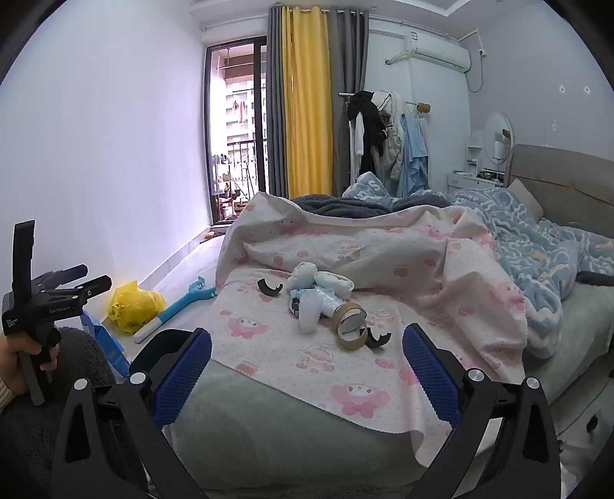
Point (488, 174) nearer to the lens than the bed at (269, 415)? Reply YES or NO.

NO

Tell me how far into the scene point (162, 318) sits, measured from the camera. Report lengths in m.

1.04 meters

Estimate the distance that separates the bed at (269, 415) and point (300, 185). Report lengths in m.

2.10 meters

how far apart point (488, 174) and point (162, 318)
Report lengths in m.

2.82 meters

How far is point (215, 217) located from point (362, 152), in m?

1.79 meters

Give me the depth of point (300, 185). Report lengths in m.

2.14 meters

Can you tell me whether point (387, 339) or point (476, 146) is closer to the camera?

point (387, 339)

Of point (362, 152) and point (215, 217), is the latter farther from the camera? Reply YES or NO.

YES

